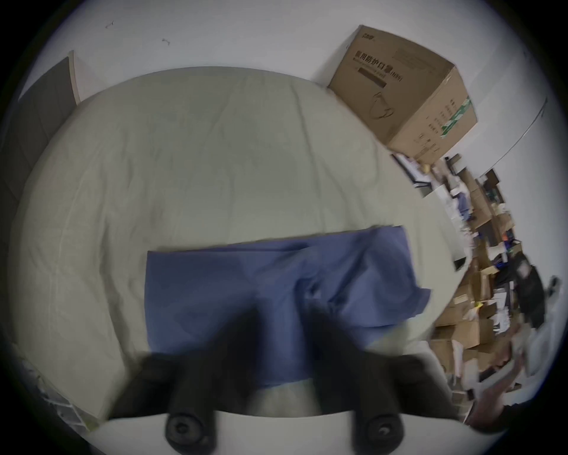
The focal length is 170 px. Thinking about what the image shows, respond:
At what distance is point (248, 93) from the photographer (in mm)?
414

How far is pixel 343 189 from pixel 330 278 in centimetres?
19.5

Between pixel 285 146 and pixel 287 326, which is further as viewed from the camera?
pixel 285 146

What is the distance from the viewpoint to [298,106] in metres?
0.46

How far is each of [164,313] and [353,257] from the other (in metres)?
0.26

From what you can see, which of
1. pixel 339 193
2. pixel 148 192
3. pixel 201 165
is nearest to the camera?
pixel 148 192

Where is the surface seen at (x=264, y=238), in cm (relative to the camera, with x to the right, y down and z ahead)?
(-2.7, 1.4, 22.6)

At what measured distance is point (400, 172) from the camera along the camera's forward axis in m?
0.50

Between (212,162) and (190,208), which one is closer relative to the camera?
(190,208)

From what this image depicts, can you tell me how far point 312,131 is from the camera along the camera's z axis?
1.304 feet

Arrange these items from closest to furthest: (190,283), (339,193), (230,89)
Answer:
(190,283) < (339,193) < (230,89)

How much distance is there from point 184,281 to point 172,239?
0.06 metres

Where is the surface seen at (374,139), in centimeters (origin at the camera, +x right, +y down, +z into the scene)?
(36.0, -35.6, 55.1)

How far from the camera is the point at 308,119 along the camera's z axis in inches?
16.78

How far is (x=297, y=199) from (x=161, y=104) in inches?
18.17

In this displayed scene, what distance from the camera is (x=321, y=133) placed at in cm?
40.9

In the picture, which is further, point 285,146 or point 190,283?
point 285,146

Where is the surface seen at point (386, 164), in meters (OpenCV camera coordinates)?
(0.344, -0.216, 0.474)

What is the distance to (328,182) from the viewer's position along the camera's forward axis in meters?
0.32

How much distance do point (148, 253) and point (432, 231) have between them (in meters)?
0.70

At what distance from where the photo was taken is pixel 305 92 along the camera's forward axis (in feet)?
1.83

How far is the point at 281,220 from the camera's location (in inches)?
9.74

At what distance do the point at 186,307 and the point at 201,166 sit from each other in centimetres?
21.4
